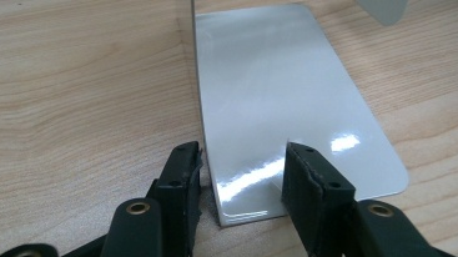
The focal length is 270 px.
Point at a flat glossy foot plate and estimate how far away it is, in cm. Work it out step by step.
Pixel: (276, 80)
Endpoints: (202, 122), (359, 91)
Size in pixels = √((359 - 202)² + (122 - 91)²) = 160 px
True size ≈ 8.5 cm
Depth = focal length × true size / size in pixels = 270 × 8.5 / 160 = 14.3 cm
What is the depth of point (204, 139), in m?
0.125
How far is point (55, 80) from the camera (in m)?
0.141
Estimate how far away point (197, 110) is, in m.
0.133
